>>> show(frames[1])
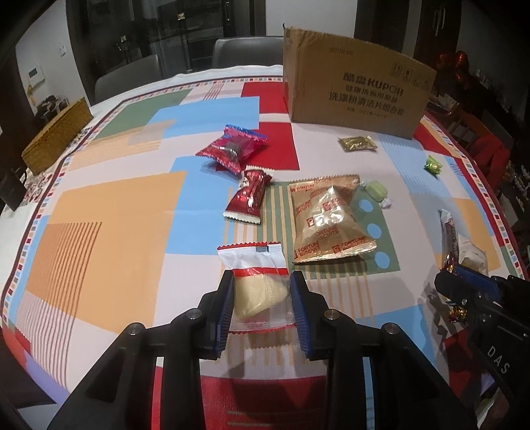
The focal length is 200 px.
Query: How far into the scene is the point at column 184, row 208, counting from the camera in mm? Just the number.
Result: 199
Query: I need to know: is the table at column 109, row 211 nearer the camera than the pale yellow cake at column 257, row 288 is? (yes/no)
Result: No
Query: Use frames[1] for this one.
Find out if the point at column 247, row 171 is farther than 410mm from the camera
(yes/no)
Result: No
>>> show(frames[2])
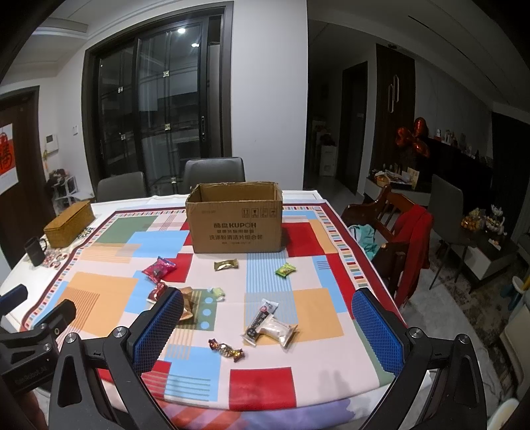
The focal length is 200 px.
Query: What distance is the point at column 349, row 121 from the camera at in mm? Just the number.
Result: 2967
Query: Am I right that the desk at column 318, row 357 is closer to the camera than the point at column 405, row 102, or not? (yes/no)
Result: Yes
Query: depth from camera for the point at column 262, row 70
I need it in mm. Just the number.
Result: 1226
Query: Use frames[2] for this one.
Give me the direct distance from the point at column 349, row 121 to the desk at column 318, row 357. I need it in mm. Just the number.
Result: 3619
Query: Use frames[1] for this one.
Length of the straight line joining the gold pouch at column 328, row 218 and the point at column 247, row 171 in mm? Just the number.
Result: 97
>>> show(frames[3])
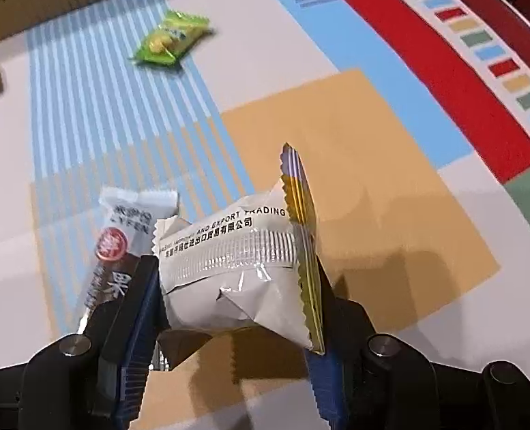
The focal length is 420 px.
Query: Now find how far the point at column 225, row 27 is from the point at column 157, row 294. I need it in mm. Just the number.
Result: 189
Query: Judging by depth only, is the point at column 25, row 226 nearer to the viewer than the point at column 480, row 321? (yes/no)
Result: No
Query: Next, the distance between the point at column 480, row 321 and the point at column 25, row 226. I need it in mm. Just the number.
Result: 207
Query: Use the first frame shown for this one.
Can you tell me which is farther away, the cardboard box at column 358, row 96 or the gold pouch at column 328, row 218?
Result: cardboard box
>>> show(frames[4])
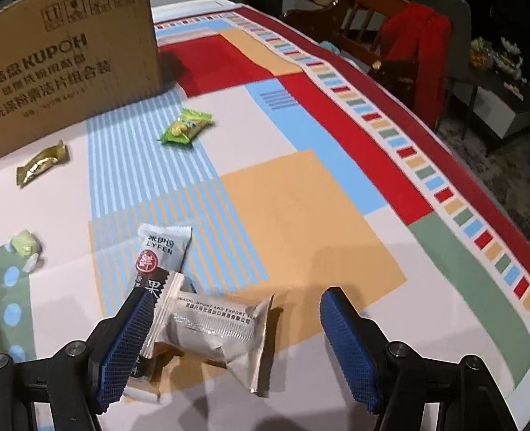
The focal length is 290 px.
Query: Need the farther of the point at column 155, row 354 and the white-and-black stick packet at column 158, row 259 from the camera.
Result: white-and-black stick packet at column 158, row 259
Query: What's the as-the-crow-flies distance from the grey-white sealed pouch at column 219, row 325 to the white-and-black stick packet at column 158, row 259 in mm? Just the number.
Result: 55
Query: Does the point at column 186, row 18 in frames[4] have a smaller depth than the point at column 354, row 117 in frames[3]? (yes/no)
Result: No
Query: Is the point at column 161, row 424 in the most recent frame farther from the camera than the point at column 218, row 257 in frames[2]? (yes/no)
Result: No
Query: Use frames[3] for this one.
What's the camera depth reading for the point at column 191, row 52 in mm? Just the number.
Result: 226
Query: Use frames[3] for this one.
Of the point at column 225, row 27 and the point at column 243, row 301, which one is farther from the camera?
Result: point at column 225, row 27
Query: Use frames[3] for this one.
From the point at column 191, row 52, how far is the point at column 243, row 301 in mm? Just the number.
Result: 181
